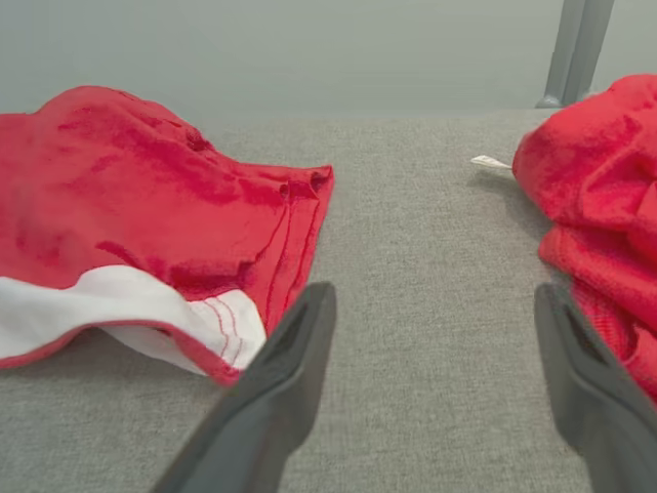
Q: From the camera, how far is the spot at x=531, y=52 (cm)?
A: 66.6cm.
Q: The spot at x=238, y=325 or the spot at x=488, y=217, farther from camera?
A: The spot at x=488, y=217.
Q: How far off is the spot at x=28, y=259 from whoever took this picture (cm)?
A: 24.4cm.
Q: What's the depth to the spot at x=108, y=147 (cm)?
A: 28.4cm.
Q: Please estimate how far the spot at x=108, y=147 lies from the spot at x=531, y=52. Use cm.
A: 58.8cm.
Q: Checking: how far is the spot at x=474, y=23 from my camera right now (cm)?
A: 64.1cm.
